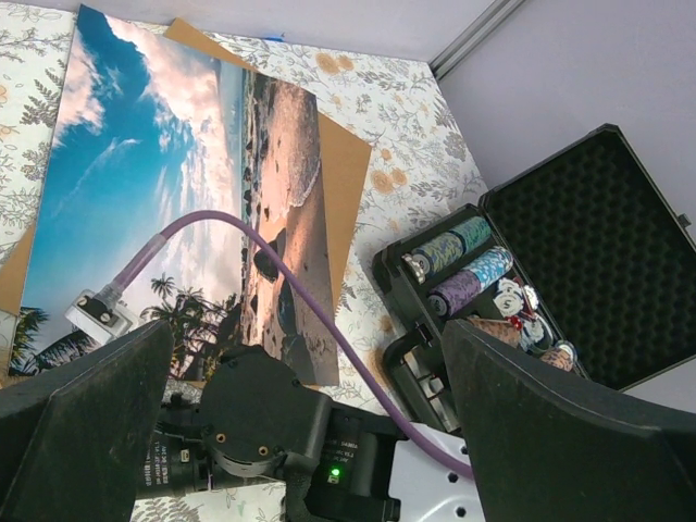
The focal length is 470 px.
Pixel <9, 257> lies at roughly 14.2 in from the camera.
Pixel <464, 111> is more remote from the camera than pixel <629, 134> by 7.3 in.
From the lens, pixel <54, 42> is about 18.1 in away.
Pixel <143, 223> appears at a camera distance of 17.2 in.
